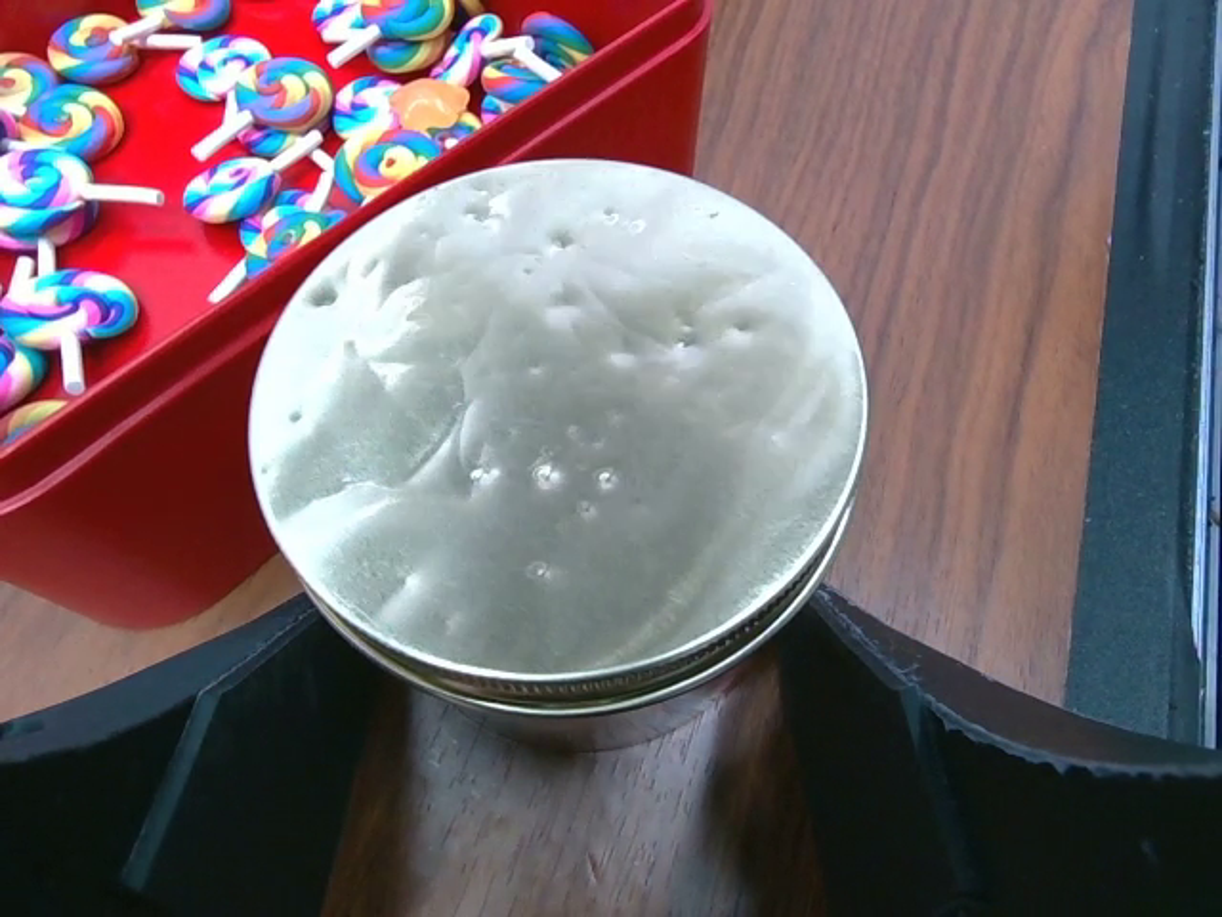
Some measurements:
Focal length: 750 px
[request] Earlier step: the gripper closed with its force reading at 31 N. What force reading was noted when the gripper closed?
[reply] 31 N
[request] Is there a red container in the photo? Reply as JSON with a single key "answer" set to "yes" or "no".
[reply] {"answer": "yes"}
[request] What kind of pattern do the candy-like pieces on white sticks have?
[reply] Multicoloured swirls
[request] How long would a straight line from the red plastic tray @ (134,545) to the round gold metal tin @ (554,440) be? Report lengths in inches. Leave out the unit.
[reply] 3.0
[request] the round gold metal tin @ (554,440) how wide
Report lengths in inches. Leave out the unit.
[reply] 3.1
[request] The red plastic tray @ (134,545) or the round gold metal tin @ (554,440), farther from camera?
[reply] red plastic tray
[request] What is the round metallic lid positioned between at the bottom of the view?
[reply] Two black gripper fingers
